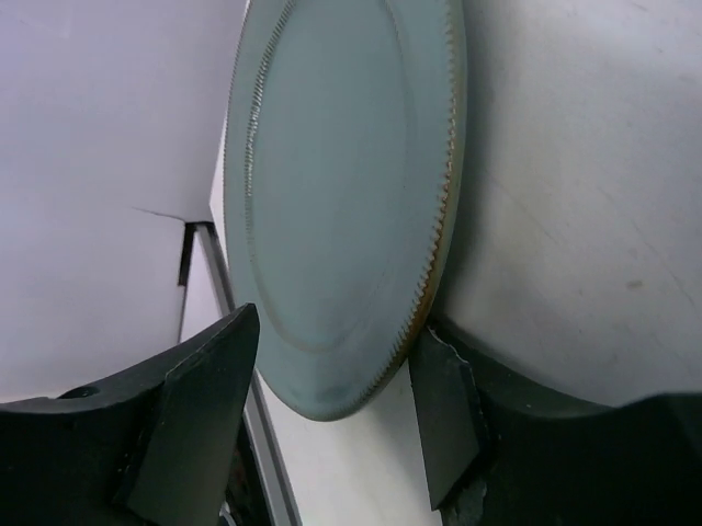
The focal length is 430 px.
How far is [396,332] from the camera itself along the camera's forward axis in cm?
12.6

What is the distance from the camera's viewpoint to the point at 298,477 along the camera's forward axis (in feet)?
0.780

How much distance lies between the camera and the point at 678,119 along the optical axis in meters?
0.079

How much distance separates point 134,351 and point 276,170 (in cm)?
48.4

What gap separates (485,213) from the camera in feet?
0.391

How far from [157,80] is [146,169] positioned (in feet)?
0.296

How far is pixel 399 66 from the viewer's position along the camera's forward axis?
135 mm

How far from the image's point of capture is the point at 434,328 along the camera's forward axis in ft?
0.395

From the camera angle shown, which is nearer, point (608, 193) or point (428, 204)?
point (608, 193)

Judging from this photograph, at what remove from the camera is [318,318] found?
19.1 cm

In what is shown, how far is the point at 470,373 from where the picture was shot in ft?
0.291

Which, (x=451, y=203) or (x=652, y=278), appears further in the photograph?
(x=451, y=203)

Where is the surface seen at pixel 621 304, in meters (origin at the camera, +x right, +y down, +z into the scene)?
(0.056, 0.007, 0.089)

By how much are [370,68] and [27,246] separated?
43.1 cm

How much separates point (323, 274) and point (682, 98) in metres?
0.137

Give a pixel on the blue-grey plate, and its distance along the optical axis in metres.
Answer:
(340,197), 0.175 metres

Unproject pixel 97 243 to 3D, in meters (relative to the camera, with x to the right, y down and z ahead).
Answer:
(-0.272, -0.028, 0.455)

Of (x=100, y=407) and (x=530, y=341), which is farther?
(x=530, y=341)
